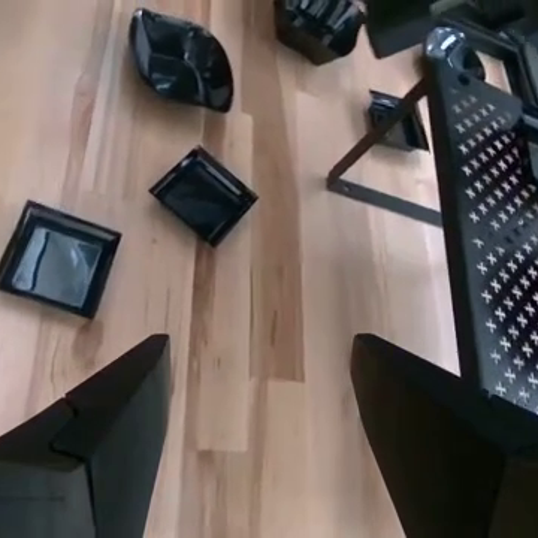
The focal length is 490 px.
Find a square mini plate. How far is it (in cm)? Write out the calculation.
Pixel: (53, 271)
Edges: (9, 243), (106, 278)
Span in the image = sqrt((106 - 9)**2 + (278 - 243)**2) = 103 px
True span ~ 6.1 cm
Distance from the camera = focal length * true span / span in the image = 490 * 6.1 / 103 = 29.0 cm
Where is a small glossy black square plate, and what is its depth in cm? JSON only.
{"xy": [404, 139], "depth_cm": 47.5}
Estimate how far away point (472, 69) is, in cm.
55.0
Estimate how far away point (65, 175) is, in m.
0.34
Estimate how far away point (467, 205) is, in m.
0.27
